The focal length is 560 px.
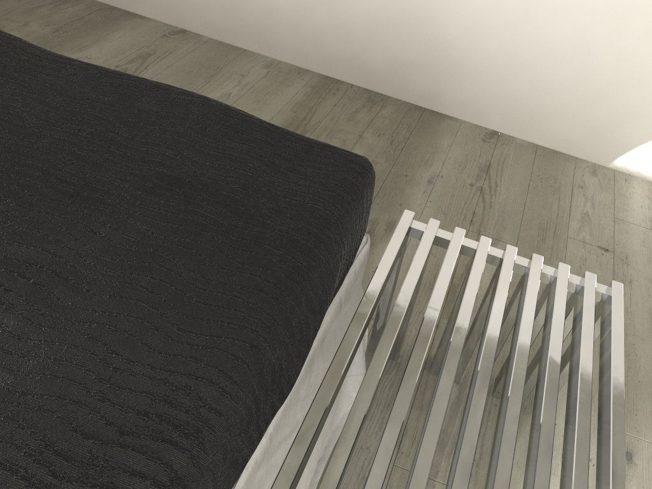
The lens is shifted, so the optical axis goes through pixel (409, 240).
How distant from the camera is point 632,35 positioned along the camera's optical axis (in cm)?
246

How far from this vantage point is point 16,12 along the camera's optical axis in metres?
2.85

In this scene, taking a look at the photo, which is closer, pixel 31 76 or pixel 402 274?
pixel 31 76

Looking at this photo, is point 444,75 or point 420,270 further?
point 444,75

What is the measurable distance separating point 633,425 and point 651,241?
100 cm

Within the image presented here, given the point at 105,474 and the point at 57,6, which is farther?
the point at 57,6

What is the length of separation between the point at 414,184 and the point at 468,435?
1563 mm

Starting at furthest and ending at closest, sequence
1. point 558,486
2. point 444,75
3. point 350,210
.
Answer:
point 444,75
point 558,486
point 350,210

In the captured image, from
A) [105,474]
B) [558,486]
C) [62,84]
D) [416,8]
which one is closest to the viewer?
[105,474]

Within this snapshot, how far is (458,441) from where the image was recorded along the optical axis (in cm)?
106

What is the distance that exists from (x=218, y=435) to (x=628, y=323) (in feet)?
5.72

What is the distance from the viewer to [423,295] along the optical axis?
200cm

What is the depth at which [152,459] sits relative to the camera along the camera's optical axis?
2.20 ft

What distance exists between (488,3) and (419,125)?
2.13 ft

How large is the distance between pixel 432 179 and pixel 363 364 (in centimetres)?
115

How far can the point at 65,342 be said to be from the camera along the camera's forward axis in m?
0.75

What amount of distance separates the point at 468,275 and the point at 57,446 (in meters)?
0.93

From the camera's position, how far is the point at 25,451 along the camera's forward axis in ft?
2.11

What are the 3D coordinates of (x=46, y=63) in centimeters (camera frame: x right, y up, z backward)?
(-79, 38, -120)

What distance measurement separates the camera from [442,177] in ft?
8.32

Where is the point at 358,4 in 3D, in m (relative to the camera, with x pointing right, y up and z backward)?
(-0.25, 1.15, -2.71)

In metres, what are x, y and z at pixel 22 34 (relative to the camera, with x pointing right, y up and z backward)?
(-1.89, 1.01, -2.72)

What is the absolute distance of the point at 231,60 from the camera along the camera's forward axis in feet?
9.59
